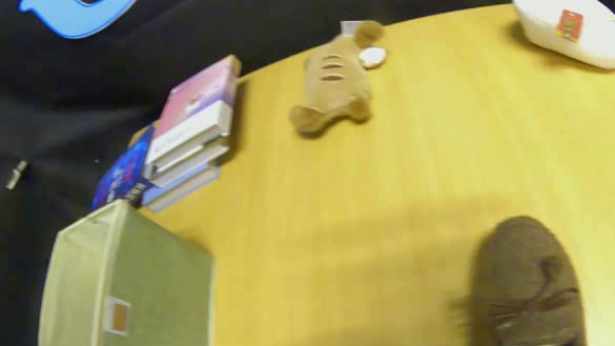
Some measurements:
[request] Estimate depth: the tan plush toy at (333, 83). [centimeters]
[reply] 47.2 cm
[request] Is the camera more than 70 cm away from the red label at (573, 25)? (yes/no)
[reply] No
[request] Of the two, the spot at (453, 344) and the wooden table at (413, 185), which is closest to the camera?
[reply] The spot at (453, 344)
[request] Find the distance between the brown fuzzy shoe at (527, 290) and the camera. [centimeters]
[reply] 18.7 cm
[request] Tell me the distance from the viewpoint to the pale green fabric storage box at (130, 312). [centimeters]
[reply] 29.6 cm
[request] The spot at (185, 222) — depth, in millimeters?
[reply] 550 mm
